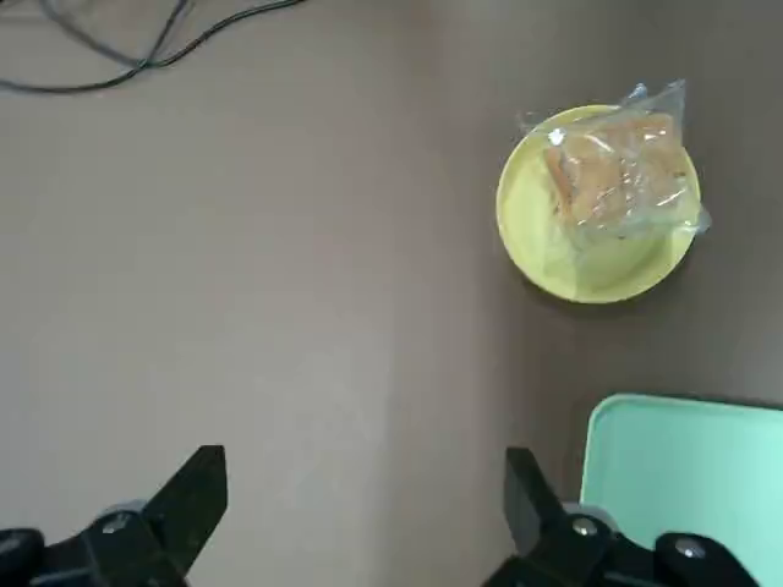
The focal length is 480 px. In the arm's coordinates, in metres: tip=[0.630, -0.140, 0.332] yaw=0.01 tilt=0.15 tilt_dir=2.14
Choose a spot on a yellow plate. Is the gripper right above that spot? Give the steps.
Yellow plate: at (620, 269)
Going straight down, the gripper lands at: (416, 349)
Gap right in the picture: about 0.201 m
Gap up in the picture: about 0.078 m
Picture right, in the arm's axes = (cos(yaw), sin(yaw)) = (cos(0.01), sin(0.01)) = (1.000, 0.010)
Picture up, in the arm's axes = (-sin(yaw), cos(yaw)) = (-0.010, 1.000)
Move = gap right * picture right + gap up * picture up = 0.201 * (1.000, 0.010) + 0.078 * (-0.010, 1.000) = (0.200, 0.080) m
Target = tip + move = (0.630, -0.140) + (0.200, 0.080) = (0.830, -0.060) m
Length of the move = sqrt(0.200^2 + 0.080^2) = 0.215 m
Lined up (within 0.02 m)? 0.215 >= 0.02, so no
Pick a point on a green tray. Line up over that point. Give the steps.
Green tray: at (673, 465)
Going straight down, the gripper lands at: (416, 349)
Gap right in the picture: about 0.252 m
Gap up in the picture: about -0.114 m
Picture right, in the arm's axes = (cos(yaw), sin(yaw)) = (cos(0.01), sin(0.01)) = (1.000, 0.010)
Picture up, in the arm's axes = (-sin(yaw), cos(yaw)) = (-0.010, 1.000)
Move = gap right * picture right + gap up * picture up = 0.252 * (1.000, 0.010) + (-0.114) * (-0.010, 1.000) = (0.253, -0.111) m
Target = tip + move = (0.630, -0.140) + (0.253, -0.111) = (0.883, -0.251) m
Length of the move = sqrt(0.253^2 + (-0.111)^2) = 0.276 m
Lined up already (within 0.02 m)? 0.276 >= 0.02, so no
